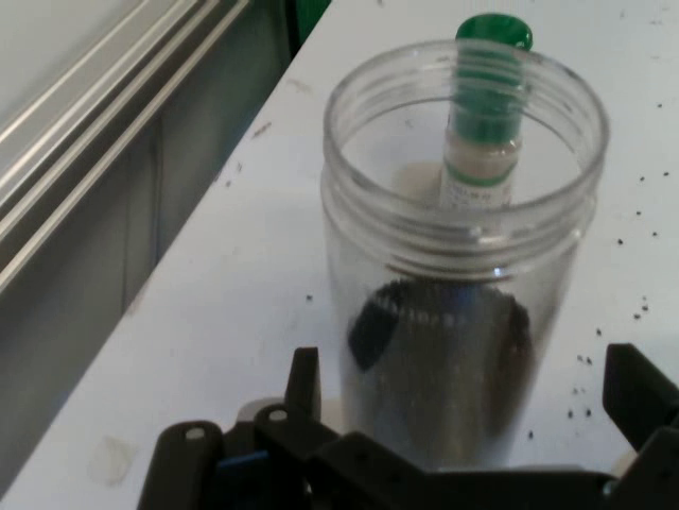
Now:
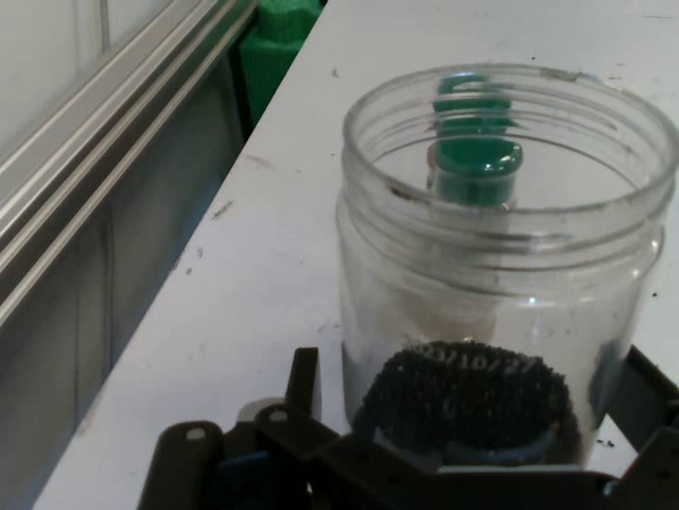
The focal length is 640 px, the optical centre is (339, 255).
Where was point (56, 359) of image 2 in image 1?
[108, 256]
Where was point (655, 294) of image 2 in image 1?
[652, 237]
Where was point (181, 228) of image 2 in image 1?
[227, 145]
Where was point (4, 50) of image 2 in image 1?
out of view
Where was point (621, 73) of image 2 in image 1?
[662, 20]
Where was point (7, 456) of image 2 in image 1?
[62, 338]
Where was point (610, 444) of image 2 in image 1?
[583, 363]
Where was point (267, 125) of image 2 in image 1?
[310, 51]
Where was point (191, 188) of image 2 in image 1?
[238, 106]
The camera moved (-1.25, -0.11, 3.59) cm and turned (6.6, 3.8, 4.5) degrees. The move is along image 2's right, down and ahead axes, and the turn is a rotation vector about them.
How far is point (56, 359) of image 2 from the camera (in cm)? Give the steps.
Same point in image 1: (108, 256)
Lens distortion: small
With the camera's turn undone = (108, 256) rotated by (-6.6, -3.8, -4.5) degrees = (60, 352)
Shift in y = 352 - 359 = -7 px, too small to triangulate
Depth ≈ 61.7 cm
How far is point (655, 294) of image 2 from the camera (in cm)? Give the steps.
Same point in image 1: (652, 237)
Lens distortion: small
With the camera's turn undone = (652, 237) rotated by (-6.6, -3.8, -4.5) degrees = (602, 288)
Shift in x = 602 - 655 = -53 px
Pixels from centre = 602 - 339 = 263 px
Depth = (focal length · move right - pixels from centre · move ahead) / shift = (640 · (-1.25) - 263 · 3.59) / (-53) = (-800 - 944.17) / (-53) = -1744.17 / (-53) = 32.9 cm
